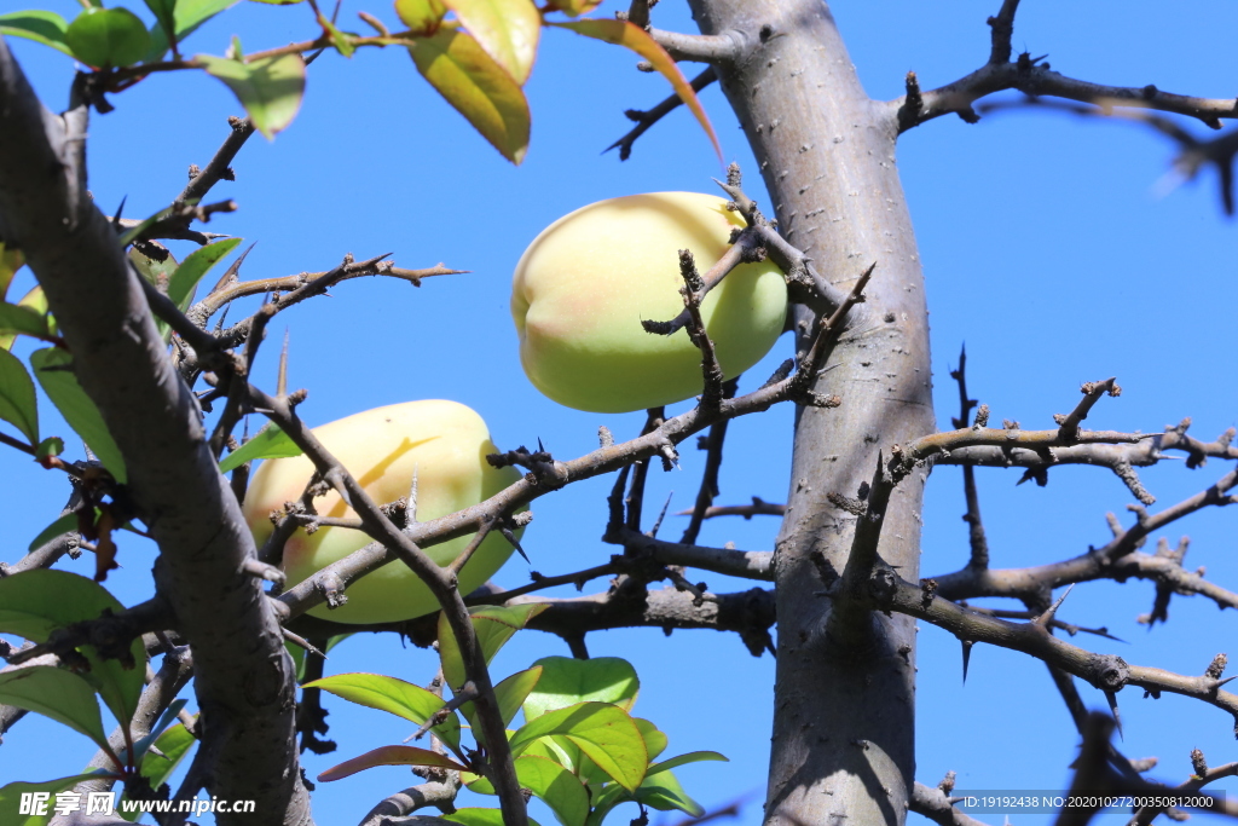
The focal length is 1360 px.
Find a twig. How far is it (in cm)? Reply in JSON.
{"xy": [580, 467], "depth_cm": 42.3}
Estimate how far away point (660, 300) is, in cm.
49.7
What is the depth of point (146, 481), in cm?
31.7
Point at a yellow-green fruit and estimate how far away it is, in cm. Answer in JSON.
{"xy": [385, 480], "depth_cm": 49.2}
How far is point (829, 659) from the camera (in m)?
0.489
